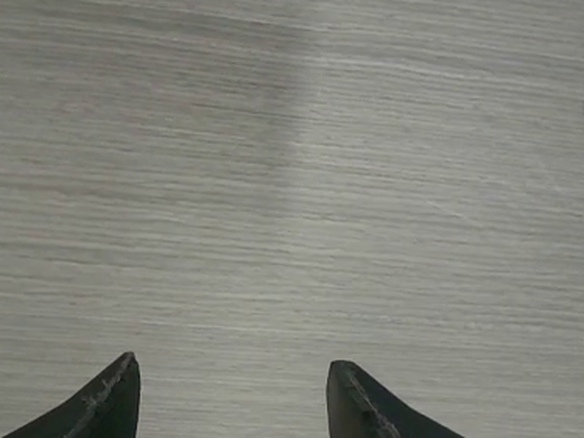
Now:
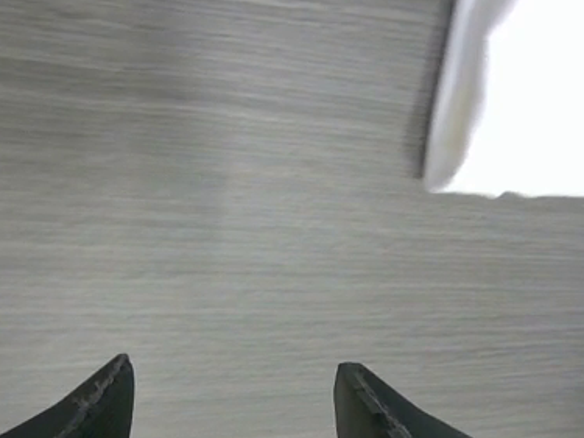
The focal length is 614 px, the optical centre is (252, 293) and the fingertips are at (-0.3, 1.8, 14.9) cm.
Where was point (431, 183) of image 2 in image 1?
out of view
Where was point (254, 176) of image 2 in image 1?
[436, 129]
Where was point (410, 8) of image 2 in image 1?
out of view
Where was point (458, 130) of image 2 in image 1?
out of view
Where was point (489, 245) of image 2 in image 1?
out of view
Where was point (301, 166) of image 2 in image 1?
[482, 120]
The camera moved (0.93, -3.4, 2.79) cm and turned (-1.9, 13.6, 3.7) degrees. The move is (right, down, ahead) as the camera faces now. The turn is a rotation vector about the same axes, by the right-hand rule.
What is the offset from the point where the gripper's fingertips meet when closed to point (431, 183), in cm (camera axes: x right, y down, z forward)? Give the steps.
Match in image 1: out of view, so can't triangulate
Estimated depth ≈ 23.7 cm
Right of the camera = (x - centre x) * depth / focal length = (431 - 252) * 23.7 / 614 = 6.9 cm
Down from the camera = (y - centre y) * depth / focal length = (183 - 293) * 23.7 / 614 = -4.2 cm
Offset = (right, down, depth) - fingertips = (6.9, -4.2, 23.7) - (-0.3, 1.8, 14.9) = (7.2, -6.0, 8.8) cm
If I closed now, would that point be between the fingertips? no
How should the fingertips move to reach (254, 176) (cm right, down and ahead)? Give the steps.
Match in image 1: (436, 129)
Lens distortion: small
Without the rotation = (436, 129) rotated by (1.9, -13.6, -3.7) degrees = (275, 107)
Shift in y = 107 - 176 = -69 px
Pixels from centre = 107 - 293 = -186 px
Depth = (focal length * move down - pixels from centre * move ahead) / shift = (614 * (-3.4) - (-186) * 2.79) / (-69) = (-2087.6 - (-518.94)) / (-69) = -1568.66 / (-69) = 22.7 cm
Right of the camera = (x - centre x) * depth / focal length = (254 - 252) * 22.7 / 614 = 0.1 cm
Down from the camera = (y - centre y) * depth / focal length = (176 - 293) * 22.7 / 614 = -4.3 cm
Offset = (right, down, depth) - fingertips = (0.1, -4.3, 22.7) - (-0.3, 1.8, 14.9) = (0.4, -6.1, 7.8) cm
If I closed now, would that point be between the fingertips? no
